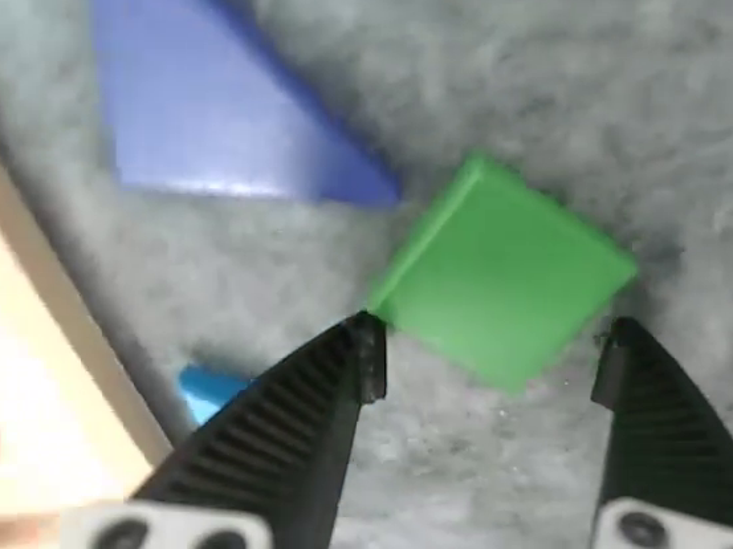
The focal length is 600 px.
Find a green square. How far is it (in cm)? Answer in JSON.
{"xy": [508, 271], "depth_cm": 10.6}
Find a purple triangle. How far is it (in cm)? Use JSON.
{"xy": [207, 110], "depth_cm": 9.4}
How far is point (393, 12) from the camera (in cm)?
9.5
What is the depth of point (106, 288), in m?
0.12
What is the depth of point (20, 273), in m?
0.11
